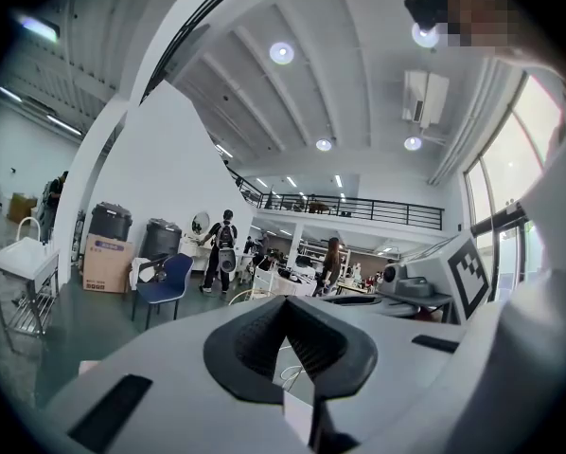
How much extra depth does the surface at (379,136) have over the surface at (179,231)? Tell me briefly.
About 2.06 m.
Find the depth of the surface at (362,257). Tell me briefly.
The camera is 7.12 m from the surface at (362,257).
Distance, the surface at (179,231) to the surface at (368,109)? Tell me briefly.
Looks like 5.72 m.
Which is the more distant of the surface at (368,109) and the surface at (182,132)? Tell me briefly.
The surface at (368,109) is further.
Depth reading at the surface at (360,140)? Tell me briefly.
The surface at (360,140) sits about 4.58 m away.
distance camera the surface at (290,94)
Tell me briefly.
The depth is 3.65 m.
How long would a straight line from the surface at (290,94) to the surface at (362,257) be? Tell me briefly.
It's about 8.00 m.
